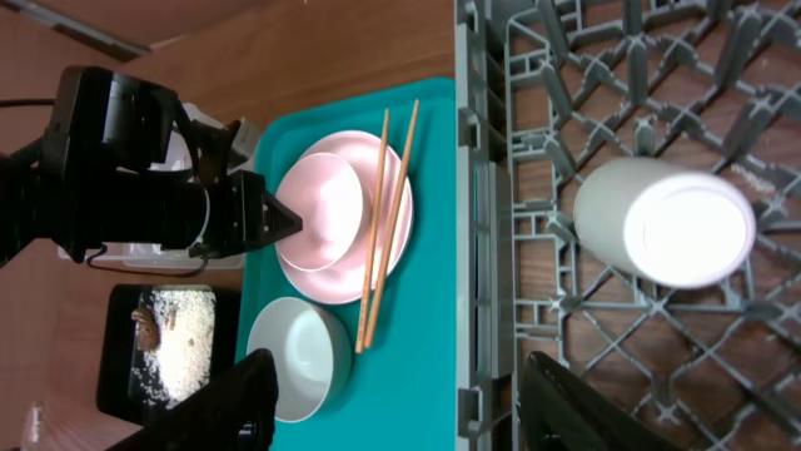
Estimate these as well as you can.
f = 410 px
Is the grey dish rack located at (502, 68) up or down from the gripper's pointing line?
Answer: Move up.
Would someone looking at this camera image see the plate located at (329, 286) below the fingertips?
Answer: No.
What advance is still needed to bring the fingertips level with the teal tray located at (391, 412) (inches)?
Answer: 8.1 inches.
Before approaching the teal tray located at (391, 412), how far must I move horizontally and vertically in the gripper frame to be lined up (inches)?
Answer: It's 0.3 inches left and 10.0 inches down in the gripper's frame.
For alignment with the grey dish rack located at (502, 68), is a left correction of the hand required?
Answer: No
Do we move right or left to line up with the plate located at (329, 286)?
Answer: Left, judging by the image.
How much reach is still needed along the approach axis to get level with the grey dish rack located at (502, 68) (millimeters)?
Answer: Still 325 millimeters.
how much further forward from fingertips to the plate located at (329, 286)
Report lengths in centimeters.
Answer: It's 29.5 centimeters.
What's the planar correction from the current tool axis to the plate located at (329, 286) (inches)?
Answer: Aligning the claw with the plate located at (329, 286) in the gripper's own frame takes 2.9 inches left and 6.7 inches down.
